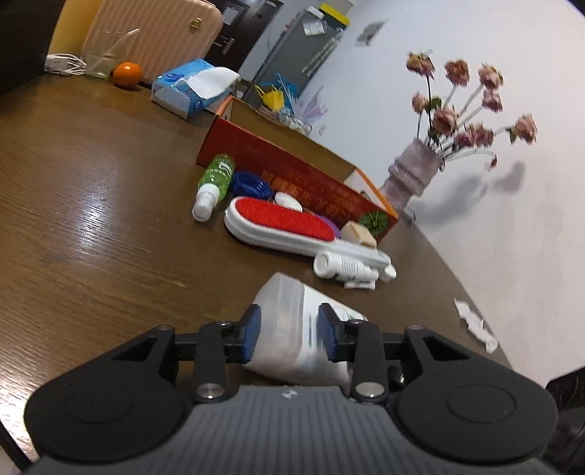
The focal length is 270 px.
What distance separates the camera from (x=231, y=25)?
340.0 centimetres

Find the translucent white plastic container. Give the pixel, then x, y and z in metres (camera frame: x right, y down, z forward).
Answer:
[293,322], at (0.001, 0.042, 0.144)

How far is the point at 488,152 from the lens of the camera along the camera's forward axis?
727 millimetres

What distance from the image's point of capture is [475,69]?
82.6cm

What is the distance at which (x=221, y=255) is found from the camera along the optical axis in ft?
0.775

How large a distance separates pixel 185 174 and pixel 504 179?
0.891 metres

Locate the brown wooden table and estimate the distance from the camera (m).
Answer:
[91,219], 0.173 m

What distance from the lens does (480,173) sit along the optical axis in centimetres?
75.0

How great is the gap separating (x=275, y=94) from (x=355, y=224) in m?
2.580

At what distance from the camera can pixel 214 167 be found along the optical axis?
0.290 meters

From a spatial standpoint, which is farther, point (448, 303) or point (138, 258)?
point (448, 303)

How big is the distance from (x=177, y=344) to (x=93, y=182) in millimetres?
203

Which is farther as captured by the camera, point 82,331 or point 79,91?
point 79,91

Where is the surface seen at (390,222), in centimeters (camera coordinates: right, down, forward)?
(16.6, -3.6, 43.8)

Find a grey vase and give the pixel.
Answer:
[413, 177]

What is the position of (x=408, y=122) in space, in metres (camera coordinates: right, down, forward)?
(0.584, -0.608, 1.181)

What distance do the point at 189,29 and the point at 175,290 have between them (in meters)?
0.570

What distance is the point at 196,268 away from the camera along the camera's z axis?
0.208 m

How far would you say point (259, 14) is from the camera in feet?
10.979

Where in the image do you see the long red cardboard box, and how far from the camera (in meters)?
[293, 164], 0.355 meters

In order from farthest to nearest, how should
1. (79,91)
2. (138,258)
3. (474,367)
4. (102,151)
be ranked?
(79,91), (102,151), (138,258), (474,367)
